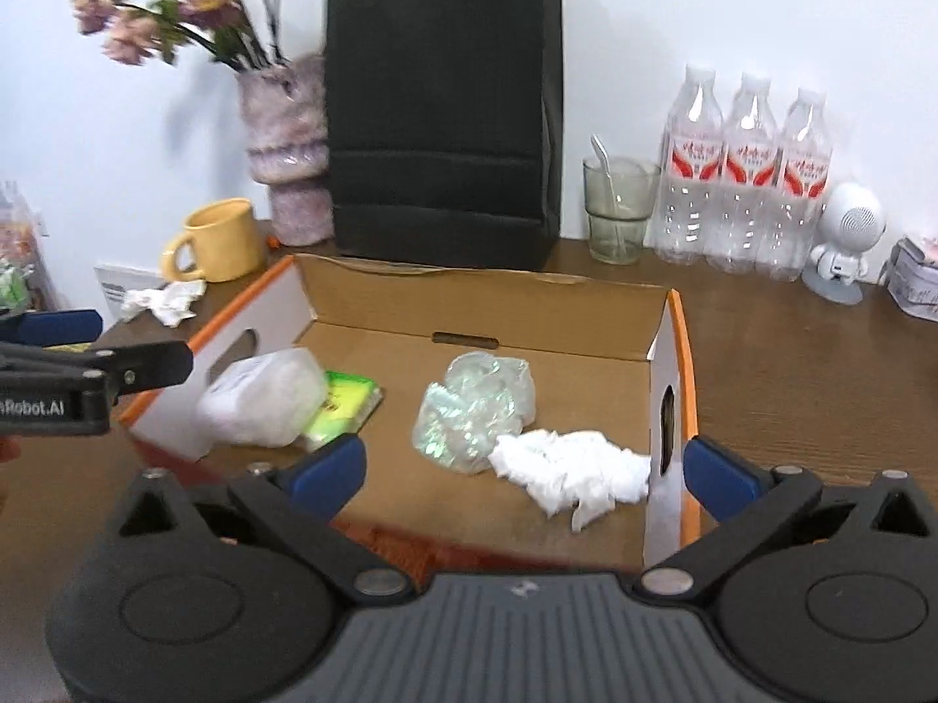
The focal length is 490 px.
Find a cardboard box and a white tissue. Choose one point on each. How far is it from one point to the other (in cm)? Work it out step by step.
Cardboard box: pixel (607, 348), depth ≈ 39.4 cm
White tissue: pixel (581, 470), depth ≈ 26.4 cm
Difference across the image ≈ 7.0 cm
Depth difference = 39.4 - 26.4 = 13.0 cm
Straight-line distance = √(difference across the image² + depth difference²) = √(7.0² + 13.0²) = 14.8 cm
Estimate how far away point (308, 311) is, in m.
0.429
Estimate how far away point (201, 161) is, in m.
0.686
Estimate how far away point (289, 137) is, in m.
0.498
